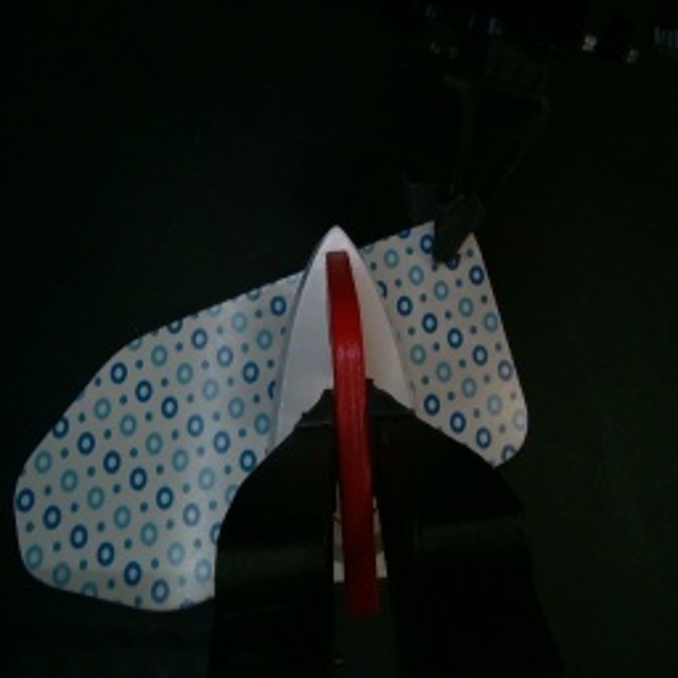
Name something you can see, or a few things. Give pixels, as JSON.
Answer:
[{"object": "red strip", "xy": [348, 372]}]

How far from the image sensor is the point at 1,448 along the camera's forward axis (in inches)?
9.33

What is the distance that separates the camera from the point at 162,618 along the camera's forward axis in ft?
0.75

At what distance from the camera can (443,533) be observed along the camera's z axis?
0.07 metres

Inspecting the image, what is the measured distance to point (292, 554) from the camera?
0.236ft
